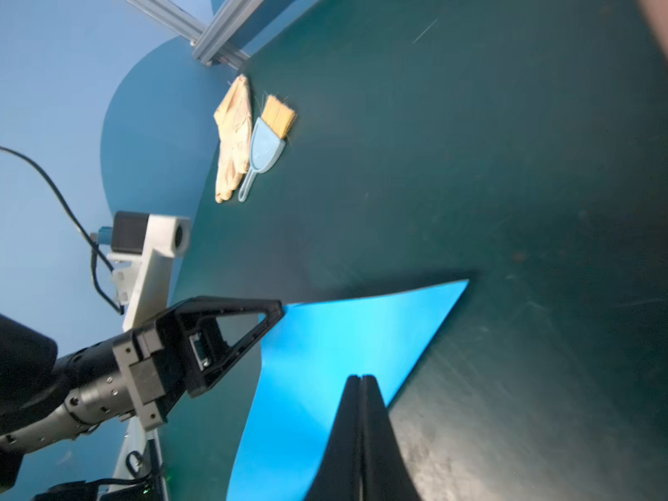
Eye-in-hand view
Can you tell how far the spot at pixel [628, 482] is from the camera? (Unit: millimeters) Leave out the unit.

103

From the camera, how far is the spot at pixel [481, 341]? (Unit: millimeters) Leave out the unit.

151

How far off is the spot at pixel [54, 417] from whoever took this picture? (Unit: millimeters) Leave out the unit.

221

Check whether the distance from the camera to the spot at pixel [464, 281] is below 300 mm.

Yes.

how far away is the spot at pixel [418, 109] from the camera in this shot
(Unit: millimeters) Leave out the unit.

220

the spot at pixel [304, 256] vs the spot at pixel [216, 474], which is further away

spot at pixel [216, 474]

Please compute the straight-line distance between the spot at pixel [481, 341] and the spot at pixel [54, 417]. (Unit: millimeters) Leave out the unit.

297

